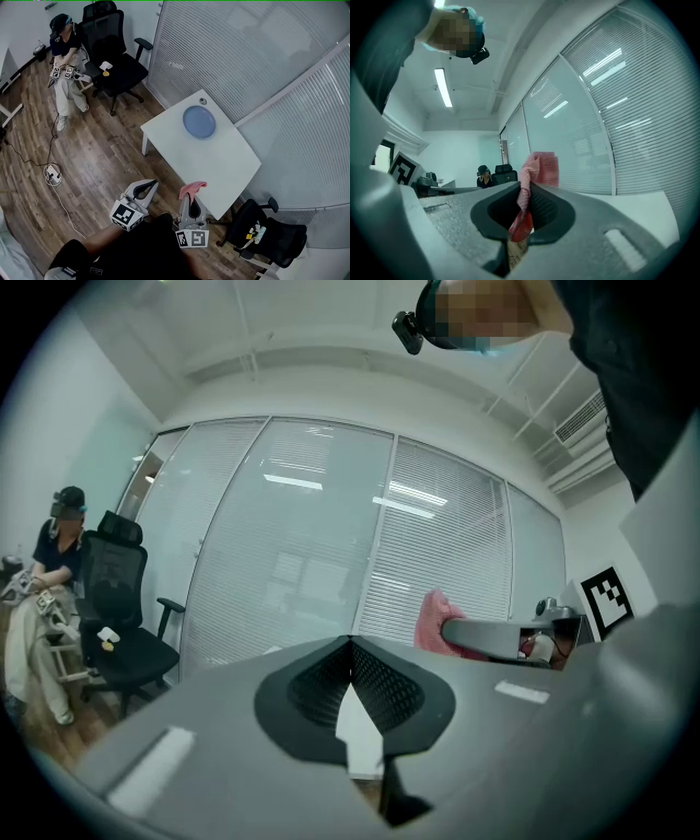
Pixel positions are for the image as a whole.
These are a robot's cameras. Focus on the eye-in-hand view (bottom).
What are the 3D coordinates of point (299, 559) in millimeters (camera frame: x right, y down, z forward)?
(-294, 13, 926)

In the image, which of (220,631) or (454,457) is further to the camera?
(454,457)

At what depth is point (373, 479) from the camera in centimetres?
106.7

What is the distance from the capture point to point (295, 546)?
941 mm

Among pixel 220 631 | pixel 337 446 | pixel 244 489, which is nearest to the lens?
pixel 220 631

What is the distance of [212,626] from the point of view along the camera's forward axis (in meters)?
0.811

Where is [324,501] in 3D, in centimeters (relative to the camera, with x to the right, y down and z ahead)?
(-16.4, -35.5, 101.0)

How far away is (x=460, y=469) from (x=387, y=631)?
4.667 ft

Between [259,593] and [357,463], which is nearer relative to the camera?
[259,593]

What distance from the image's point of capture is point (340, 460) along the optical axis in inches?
42.85

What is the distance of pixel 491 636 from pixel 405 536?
0.941m

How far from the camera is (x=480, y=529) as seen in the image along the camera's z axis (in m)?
1.058

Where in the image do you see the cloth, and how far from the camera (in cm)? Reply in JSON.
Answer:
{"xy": [435, 618], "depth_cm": 16.1}

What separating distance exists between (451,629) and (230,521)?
1.248 meters

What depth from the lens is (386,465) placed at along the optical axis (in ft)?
3.619

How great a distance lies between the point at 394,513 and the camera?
3.366 ft

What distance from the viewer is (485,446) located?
1250mm

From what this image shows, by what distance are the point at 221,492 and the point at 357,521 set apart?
102.0 centimetres
